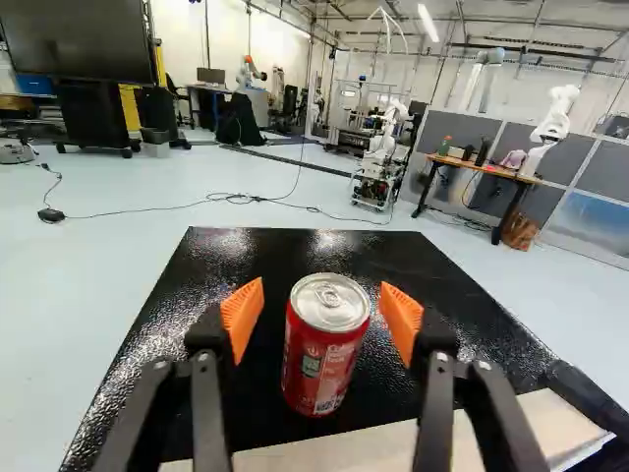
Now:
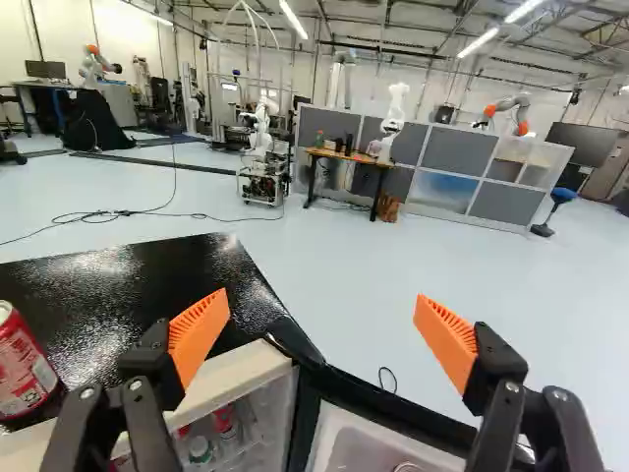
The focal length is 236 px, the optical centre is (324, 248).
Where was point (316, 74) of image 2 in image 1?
[440, 78]
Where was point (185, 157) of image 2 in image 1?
[302, 156]
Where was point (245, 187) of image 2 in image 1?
[356, 188]
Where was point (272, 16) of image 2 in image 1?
[404, 22]
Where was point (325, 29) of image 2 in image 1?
[460, 31]
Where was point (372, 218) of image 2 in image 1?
[495, 241]
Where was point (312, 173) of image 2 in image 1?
[427, 181]
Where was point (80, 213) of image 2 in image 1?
[226, 194]
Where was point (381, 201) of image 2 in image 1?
[511, 222]
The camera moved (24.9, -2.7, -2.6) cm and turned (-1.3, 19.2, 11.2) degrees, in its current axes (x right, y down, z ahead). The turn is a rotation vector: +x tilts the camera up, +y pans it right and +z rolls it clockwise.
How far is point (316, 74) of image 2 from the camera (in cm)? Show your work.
Same point in image 1: (440, 78)
Lens distortion: small
Without the rotation = (440, 78) rotated by (1.3, -19.2, -11.2) degrees = (322, 72)
Disparity in x = 322 − 316 = 6 px, too small to triangulate
Depth ≈ 699.7 cm
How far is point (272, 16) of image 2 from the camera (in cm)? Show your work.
Same point in image 1: (404, 22)
Lens distortion: too large to triangulate
Depth ≈ 642.8 cm
